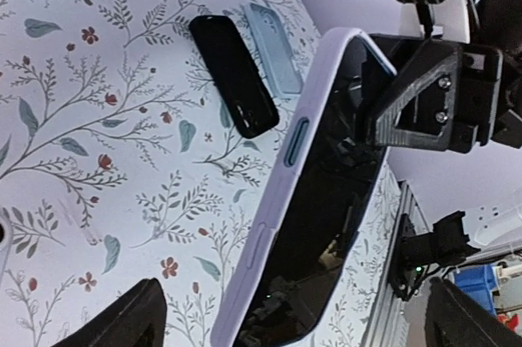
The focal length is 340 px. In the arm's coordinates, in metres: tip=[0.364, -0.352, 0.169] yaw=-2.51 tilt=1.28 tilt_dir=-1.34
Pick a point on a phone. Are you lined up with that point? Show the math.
Phone: pixel (246, 97)
Going straight down, the gripper lands at: (223, 305)
Gap right in the image ~ 0.112 m
Gap up in the image ~ 0.245 m
Image right, in the arm's axes = (cos(yaw), sin(yaw)) = (cos(-2.51), sin(-2.51)) = (-0.807, -0.590)
Image up, in the arm's axes = (-sin(yaw), cos(yaw)) = (0.590, -0.807)
Move = gap right * image right + gap up * image up = 0.112 * (-0.807, -0.590) + 0.245 * (0.590, -0.807) = (0.054, -0.264) m
New position = tip + move = (0.364, -0.352) + (0.054, -0.264) = (0.418, -0.616) m
Length of the move = sqrt(0.054**2 + (-0.264)**2) = 0.269 m
Lined up (within 0.02 m)? 0.269 >= 0.02, so no
